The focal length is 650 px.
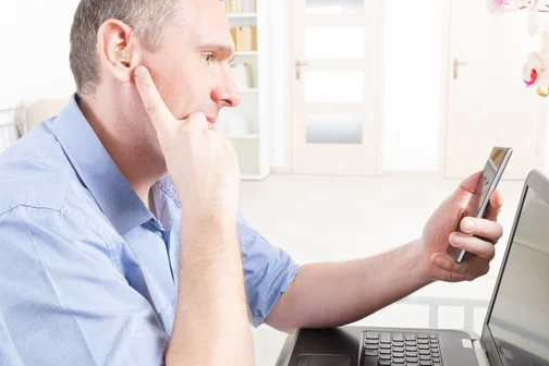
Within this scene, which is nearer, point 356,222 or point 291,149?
point 356,222

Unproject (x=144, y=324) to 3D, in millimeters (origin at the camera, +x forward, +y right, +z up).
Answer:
(777, -156, -169)

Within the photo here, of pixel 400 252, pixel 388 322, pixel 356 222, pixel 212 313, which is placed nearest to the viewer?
pixel 212 313

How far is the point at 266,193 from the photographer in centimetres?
573

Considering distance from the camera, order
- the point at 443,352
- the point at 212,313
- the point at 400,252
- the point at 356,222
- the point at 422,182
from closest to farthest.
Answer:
the point at 212,313 < the point at 443,352 < the point at 400,252 < the point at 356,222 < the point at 422,182

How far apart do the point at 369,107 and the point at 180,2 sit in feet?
18.4

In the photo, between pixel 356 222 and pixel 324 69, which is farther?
pixel 324 69

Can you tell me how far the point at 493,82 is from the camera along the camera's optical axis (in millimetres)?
6187

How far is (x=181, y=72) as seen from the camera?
989mm

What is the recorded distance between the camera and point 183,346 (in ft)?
2.51

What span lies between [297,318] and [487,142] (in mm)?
5563

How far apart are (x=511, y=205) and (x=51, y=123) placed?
180 inches

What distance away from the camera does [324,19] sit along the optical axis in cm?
645

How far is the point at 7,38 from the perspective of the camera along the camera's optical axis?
13.9ft

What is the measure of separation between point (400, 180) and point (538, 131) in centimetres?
136

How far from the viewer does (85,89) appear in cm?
104

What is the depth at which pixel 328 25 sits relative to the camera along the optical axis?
21.2ft

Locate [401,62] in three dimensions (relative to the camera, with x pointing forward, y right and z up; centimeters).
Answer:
(639, 124, 118)

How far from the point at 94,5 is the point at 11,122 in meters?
3.59

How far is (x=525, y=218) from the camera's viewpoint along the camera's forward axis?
3.10ft

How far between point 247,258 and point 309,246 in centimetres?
277

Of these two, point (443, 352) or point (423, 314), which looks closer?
point (443, 352)

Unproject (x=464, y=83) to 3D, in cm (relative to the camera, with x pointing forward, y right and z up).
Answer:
(625, 182, 95)
